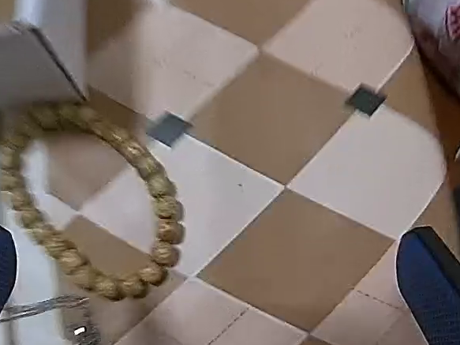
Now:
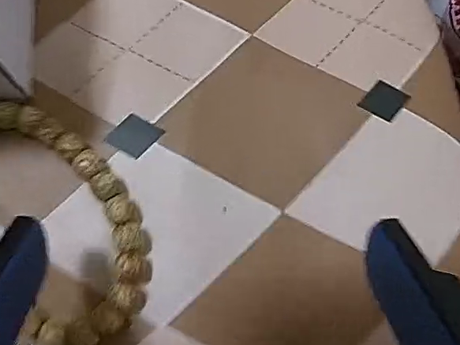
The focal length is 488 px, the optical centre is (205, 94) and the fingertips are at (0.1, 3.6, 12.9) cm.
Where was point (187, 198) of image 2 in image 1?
[210, 176]
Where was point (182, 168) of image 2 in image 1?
[207, 154]
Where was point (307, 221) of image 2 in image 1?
[305, 194]
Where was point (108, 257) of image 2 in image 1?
[150, 223]
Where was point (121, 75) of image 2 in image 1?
[157, 81]
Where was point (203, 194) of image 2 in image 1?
[223, 174]
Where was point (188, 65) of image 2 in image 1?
[211, 73]
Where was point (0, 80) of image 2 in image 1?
[66, 87]
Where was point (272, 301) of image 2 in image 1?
[279, 258]
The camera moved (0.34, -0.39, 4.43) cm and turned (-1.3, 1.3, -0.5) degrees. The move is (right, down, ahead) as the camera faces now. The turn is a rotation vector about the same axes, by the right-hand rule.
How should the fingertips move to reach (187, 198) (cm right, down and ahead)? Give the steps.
Same point in image 1: (210, 176)
Lens distortion: small
Corrected for the turn = (210, 176) rotated by (1.3, -1.3, 0.5) degrees = (198, 165)
Disparity in y = 165 - 198 = -33 px
Pixels from centre = 165 - 94 = 71 px
Depth = (focal length * move down - pixels from centre * move ahead) / disparity = (488 * (-0.39) - 71 * 4.43) / (-33) = (-190.32 - 314.53) / (-33) = -504.85 / (-33) = 15.3 cm
Right of the camera = (x - centre x) * depth / focal length = (187 - 205) * 15.3 / 488 = -0.6 cm
Down from the camera = (y - centre y) * depth / focal length = (198 - 94) * 15.3 / 488 = 3.3 cm
From the fingertips = (right, down, depth) - fingertips = (-0.6, 3.3, 15.3) - (0.1, 3.6, 12.9) = (-0.7, -0.3, 2.4) cm
Would the fingertips close on that exact spot? no
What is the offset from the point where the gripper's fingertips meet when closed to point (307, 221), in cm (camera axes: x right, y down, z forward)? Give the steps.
Same point in image 1: (305, 194)
Lens distortion: small
Corrected for the turn = (305, 194) rotated by (1.3, -1.3, 0.5) degrees = (292, 183)
Disparity in y = 183 - 221 = -38 px
Pixels from centre = 183 - 94 = 89 px
Depth = (focal length * move down - pixels from centre * move ahead) / disparity = (488 * (-0.39) - 89 * 4.43) / (-38) = (-190.32 - 394.27) / (-38) = -584.59 / (-38) = 15.4 cm
Right of the camera = (x - centre x) * depth / focal length = (307 - 205) * 15.4 / 488 = 3.2 cm
Down from the camera = (y - centre y) * depth / focal length = (221 - 94) * 15.4 / 488 = 4.0 cm
From the fingertips = (right, down, depth) - fingertips = (3.2, 4.0, 15.4) - (0.1, 3.6, 12.9) = (3.1, 0.4, 2.5) cm
Would the fingertips close on that exact spot? no
